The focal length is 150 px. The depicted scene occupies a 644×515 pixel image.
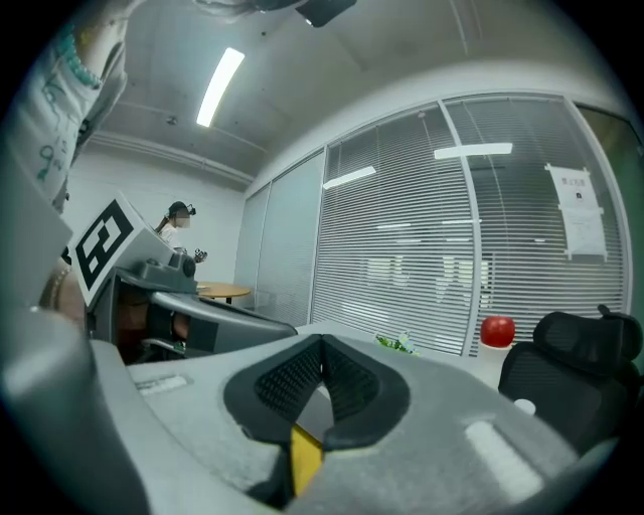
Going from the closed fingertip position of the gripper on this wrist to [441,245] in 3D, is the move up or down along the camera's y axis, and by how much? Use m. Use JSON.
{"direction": "up", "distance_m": 0.126}

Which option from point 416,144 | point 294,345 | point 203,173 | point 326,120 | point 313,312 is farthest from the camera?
point 203,173

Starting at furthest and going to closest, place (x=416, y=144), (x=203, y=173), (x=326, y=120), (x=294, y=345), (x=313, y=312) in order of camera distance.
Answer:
(x=203, y=173), (x=326, y=120), (x=313, y=312), (x=416, y=144), (x=294, y=345)

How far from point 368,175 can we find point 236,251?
2857mm

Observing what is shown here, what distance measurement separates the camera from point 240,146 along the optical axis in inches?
94.89

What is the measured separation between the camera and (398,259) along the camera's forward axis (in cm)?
85.6

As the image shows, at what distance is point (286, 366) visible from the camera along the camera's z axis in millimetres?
65

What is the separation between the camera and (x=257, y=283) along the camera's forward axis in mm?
2064

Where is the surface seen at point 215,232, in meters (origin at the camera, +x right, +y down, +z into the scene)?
(-2.138, -0.529, 2.630)

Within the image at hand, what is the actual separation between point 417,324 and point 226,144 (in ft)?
12.885

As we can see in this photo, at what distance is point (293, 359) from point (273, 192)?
2406 millimetres

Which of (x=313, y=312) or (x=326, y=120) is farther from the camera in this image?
(x=326, y=120)

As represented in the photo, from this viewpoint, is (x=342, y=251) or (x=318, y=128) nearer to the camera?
(x=342, y=251)

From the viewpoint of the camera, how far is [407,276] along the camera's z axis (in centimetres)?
81.4

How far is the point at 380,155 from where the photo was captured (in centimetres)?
99.6

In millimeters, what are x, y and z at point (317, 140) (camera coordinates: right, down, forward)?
(-76, -1429, 1551)

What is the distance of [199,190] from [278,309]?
2828 millimetres

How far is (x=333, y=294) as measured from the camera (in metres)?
1.153

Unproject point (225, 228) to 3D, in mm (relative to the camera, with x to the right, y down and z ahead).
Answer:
(-1991, -625, 2761)

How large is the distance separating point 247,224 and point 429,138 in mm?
2893

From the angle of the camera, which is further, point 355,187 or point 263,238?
point 263,238

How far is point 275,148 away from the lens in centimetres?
234.6

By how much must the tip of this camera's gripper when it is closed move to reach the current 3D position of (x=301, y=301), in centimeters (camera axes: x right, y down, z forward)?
(-20.3, 33.8, 128.1)

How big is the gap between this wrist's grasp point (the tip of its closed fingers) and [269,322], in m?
0.034

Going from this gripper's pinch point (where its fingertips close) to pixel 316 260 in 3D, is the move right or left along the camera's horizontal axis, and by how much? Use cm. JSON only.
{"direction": "left", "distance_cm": 5.7}

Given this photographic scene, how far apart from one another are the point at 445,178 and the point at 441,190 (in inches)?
3.31

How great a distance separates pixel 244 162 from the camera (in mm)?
2721
